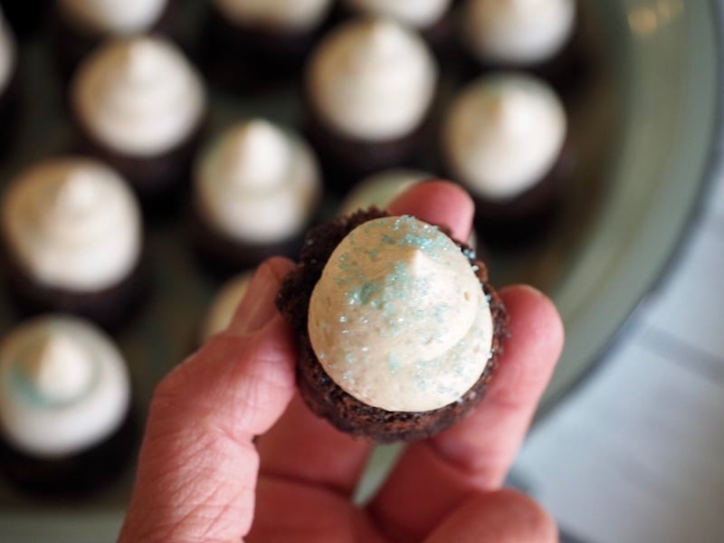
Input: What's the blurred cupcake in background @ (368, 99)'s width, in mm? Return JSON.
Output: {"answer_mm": 37}
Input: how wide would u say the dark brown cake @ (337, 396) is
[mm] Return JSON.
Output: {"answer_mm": 41}
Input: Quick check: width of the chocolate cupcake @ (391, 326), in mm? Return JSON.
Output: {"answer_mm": 41}
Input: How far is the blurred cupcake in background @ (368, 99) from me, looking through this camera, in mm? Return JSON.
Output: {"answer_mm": 377}
